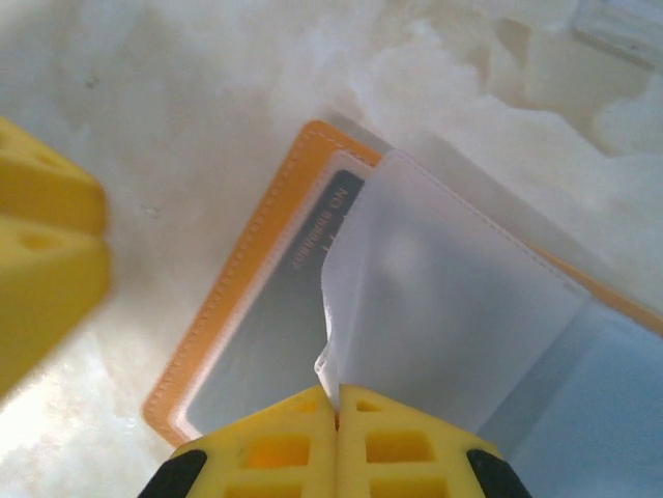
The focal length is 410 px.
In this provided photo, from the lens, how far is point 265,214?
12.0cm

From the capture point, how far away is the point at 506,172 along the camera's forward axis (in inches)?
4.16

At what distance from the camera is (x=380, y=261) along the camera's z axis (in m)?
0.104

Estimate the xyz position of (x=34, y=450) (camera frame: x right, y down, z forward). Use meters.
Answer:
(-0.106, 0.070, 0.143)

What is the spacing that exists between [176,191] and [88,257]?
59 millimetres

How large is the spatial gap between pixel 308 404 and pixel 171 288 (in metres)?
0.072

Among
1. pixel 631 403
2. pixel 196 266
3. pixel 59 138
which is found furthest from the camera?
pixel 59 138

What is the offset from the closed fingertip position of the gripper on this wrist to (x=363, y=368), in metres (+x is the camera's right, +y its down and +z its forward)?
(0.007, -0.006, 0.010)

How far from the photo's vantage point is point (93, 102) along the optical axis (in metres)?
0.148

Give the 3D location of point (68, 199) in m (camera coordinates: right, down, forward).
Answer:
(-0.063, -0.013, 0.097)

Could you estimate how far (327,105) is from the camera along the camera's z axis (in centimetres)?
12.2

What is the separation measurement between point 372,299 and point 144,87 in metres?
0.110

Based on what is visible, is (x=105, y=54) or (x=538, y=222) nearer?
(x=538, y=222)

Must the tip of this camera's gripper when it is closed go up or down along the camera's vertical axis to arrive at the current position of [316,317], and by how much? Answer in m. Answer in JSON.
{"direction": "up", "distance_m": 0.018}

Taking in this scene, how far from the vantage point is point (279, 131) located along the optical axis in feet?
0.412

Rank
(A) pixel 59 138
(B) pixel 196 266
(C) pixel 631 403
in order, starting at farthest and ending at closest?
1. (A) pixel 59 138
2. (B) pixel 196 266
3. (C) pixel 631 403

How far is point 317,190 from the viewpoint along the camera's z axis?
11.5cm

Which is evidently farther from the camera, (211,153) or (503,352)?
(211,153)

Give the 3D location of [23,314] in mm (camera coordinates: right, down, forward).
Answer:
(-53, 11, 69)

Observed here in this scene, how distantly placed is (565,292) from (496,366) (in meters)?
0.023

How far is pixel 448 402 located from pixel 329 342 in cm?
3.2

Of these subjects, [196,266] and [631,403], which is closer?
[631,403]

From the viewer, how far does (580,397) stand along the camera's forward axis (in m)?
0.092

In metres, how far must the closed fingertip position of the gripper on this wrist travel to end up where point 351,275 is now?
0.033

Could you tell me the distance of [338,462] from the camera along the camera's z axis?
0.199ft

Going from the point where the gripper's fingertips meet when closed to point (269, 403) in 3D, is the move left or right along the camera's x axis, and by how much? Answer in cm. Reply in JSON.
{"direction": "left", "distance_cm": 1.8}

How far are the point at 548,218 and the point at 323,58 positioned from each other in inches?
3.10
